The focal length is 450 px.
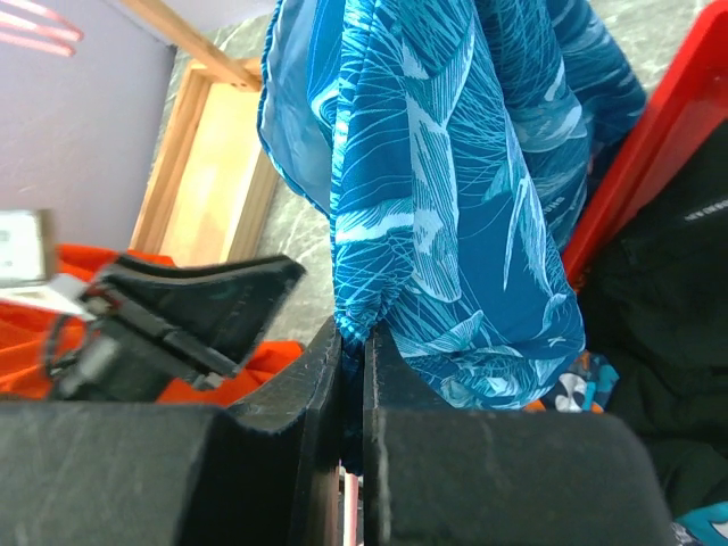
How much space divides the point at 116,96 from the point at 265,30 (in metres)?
0.314

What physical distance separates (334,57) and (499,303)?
0.107 meters

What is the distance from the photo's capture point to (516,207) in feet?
0.568

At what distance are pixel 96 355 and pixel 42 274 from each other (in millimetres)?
56

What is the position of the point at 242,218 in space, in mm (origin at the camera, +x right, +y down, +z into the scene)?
(-190, -75, 652)

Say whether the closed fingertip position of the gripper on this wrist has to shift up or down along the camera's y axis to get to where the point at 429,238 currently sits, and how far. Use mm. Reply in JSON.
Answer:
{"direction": "up", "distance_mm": 29}

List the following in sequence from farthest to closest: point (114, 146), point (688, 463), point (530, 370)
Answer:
1. point (114, 146)
2. point (688, 463)
3. point (530, 370)

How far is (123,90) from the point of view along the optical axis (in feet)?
2.771

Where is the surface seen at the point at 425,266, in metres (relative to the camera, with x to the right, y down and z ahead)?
(0.018, -0.001, 0.150)

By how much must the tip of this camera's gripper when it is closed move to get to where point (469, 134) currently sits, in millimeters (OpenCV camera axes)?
(39, -66, 6)

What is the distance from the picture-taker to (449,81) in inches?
5.73

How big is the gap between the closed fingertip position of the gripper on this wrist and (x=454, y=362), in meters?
0.048

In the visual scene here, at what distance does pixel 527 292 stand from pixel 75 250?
71.1 cm

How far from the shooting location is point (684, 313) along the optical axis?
14.39 inches

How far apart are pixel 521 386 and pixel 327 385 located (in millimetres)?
127

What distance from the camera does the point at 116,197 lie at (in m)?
0.843

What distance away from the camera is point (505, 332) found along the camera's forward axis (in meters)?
0.180

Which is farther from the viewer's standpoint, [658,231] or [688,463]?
[658,231]

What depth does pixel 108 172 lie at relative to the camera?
0.826 meters

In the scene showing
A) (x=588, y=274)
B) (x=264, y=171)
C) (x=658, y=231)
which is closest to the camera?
(x=658, y=231)

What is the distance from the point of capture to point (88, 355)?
0.269 m

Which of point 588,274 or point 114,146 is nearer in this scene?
point 588,274

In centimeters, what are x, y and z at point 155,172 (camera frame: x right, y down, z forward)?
(-37.4, -16.8, 76.3)

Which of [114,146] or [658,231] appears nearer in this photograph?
[658,231]

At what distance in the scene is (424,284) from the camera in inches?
5.95

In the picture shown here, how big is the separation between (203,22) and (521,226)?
0.885 metres

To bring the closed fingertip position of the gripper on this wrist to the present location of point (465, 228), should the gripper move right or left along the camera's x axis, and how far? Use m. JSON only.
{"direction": "right", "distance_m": 0.039}
